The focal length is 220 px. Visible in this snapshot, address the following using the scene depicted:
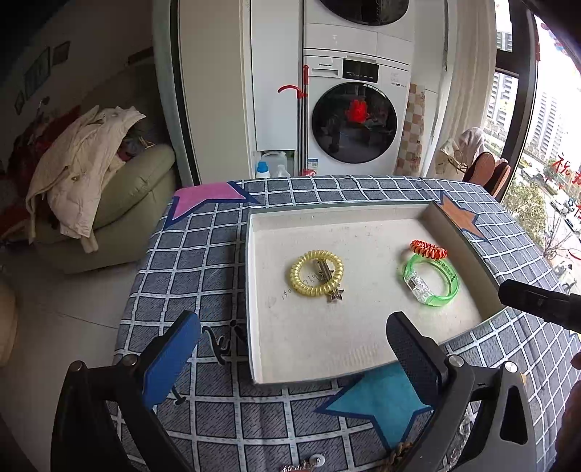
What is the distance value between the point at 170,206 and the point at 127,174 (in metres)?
0.53

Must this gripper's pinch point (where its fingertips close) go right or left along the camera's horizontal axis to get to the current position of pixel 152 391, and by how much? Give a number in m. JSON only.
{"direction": "left", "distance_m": 0.049}

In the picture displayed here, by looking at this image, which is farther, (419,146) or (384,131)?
(419,146)

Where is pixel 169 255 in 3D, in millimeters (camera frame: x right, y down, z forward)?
(-172, 10, 279)

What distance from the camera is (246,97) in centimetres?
76.9

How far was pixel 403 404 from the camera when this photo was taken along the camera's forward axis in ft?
0.48

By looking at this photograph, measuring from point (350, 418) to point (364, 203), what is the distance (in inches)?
10.44

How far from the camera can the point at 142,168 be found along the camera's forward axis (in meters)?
0.67

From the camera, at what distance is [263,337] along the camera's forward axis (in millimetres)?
200

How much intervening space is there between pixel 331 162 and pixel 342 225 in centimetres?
104.9

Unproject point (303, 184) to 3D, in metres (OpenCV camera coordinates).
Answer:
(0.019, -0.117, 0.397)

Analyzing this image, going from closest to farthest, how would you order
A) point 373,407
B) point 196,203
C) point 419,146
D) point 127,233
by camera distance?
point 373,407, point 196,203, point 127,233, point 419,146

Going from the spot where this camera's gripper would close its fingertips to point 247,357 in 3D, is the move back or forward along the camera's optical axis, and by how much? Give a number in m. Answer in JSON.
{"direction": "forward", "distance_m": 0.053}

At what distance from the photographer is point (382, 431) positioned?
5.14 inches

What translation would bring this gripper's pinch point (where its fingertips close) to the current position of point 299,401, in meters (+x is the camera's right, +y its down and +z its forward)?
(0.006, 0.094, 0.027)

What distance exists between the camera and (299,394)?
162mm

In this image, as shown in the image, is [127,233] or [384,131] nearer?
[127,233]

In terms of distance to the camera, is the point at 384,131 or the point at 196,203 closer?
the point at 196,203

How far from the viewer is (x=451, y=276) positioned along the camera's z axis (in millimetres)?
233

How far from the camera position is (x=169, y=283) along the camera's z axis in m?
0.25

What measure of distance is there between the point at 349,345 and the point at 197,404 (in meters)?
0.15

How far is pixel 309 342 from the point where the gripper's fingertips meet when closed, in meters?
0.09

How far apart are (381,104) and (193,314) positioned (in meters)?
1.32

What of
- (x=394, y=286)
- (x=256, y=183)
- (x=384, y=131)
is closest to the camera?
(x=394, y=286)

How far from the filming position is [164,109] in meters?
0.73

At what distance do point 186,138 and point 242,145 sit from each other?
10.39 inches

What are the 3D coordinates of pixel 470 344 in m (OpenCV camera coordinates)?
(0.198, 0.107, 0.175)
